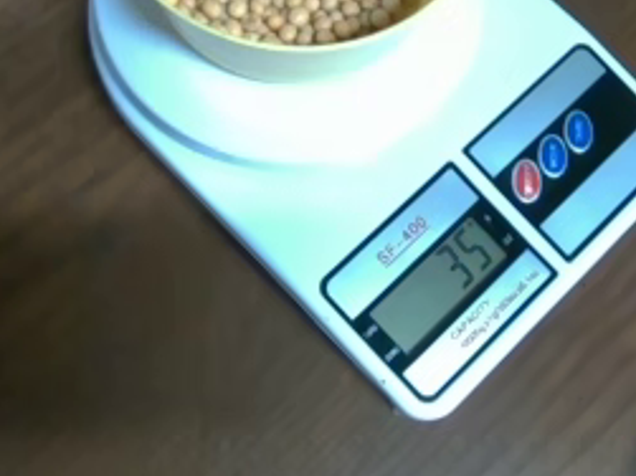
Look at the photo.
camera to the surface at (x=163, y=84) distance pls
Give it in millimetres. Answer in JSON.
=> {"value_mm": 272}
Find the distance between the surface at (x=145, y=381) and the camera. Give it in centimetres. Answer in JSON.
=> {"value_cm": 28.5}
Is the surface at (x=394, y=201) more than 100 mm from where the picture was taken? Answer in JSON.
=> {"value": true}
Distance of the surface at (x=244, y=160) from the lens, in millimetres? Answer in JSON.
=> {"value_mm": 277}
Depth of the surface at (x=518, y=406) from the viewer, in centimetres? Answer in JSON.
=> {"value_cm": 29.1}
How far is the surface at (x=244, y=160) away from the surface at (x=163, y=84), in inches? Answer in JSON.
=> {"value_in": 1.4}
